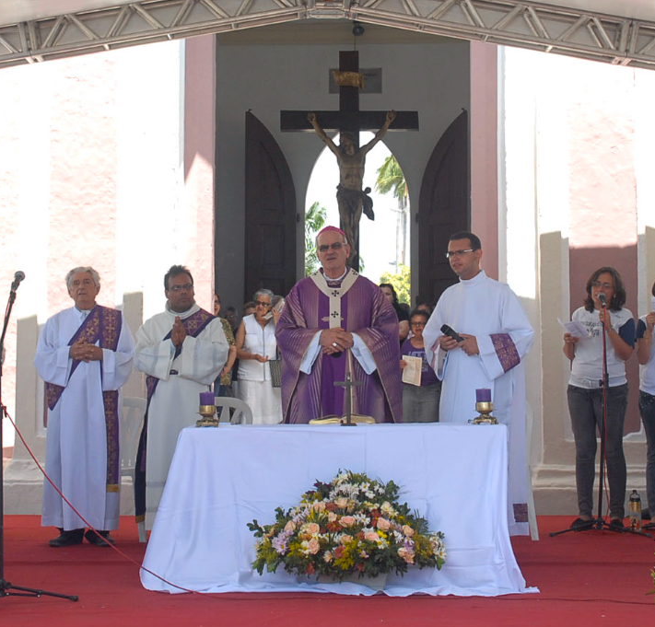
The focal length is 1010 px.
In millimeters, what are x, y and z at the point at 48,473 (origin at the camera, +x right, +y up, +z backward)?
(-1973, -1133, -7166)

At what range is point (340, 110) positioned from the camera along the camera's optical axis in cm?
1310

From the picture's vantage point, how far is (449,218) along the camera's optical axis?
50.3 ft

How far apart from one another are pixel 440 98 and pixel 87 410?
1056 centimetres

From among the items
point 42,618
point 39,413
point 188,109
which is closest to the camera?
point 42,618

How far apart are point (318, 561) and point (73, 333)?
3287 mm

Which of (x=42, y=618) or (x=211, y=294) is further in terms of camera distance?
(x=211, y=294)

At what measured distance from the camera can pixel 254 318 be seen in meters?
9.48

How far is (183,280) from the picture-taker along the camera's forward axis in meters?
7.08

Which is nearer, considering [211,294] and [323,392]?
[323,392]

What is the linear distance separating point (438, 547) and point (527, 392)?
4369 millimetres

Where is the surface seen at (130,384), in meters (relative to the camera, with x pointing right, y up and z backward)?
(-1.73, -0.62, -8.90)

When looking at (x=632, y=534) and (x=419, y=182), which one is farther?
(x=419, y=182)

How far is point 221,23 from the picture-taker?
715cm

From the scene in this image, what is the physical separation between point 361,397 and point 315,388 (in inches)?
11.0

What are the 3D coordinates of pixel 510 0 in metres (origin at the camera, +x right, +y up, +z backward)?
(1.27, 2.16, -6.98)

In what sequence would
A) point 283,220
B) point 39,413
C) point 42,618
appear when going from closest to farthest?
point 42,618, point 39,413, point 283,220

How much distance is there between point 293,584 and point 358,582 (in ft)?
1.03

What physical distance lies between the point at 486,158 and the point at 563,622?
6753 millimetres

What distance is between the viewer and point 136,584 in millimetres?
5145

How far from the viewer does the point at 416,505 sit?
4.89m

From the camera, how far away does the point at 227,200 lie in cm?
1623

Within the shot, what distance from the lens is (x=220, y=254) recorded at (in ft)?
52.3
